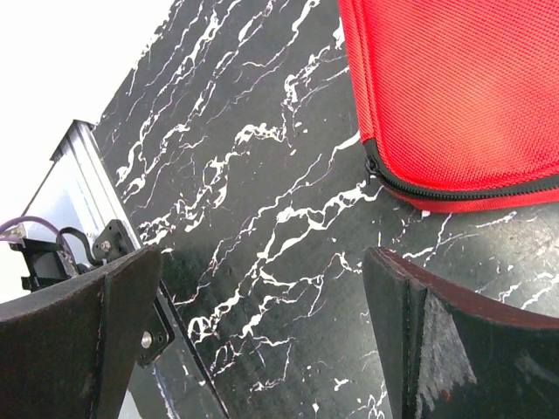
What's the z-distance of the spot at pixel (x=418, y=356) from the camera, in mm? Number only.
93
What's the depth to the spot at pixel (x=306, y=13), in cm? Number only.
35.5
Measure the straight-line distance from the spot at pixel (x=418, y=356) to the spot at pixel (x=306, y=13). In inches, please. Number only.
14.2
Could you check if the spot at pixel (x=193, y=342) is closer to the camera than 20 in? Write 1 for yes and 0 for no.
1
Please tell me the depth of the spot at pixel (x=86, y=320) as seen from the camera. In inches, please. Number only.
3.4
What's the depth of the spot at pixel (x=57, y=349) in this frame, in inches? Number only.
3.0
